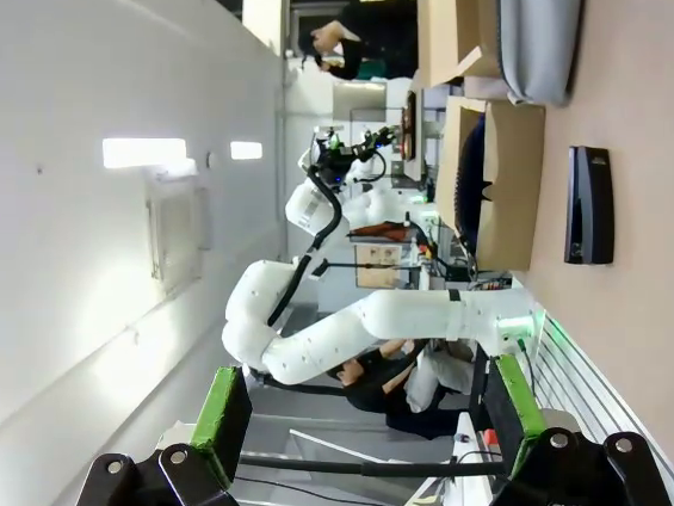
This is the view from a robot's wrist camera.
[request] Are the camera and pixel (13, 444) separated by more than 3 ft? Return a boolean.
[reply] True
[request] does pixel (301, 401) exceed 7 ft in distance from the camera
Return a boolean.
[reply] True
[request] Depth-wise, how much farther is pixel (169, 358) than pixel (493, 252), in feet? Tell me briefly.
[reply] Looks like 8.0 ft.
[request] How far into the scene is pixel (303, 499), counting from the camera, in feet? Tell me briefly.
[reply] It's roughly 10.4 ft from the lens.
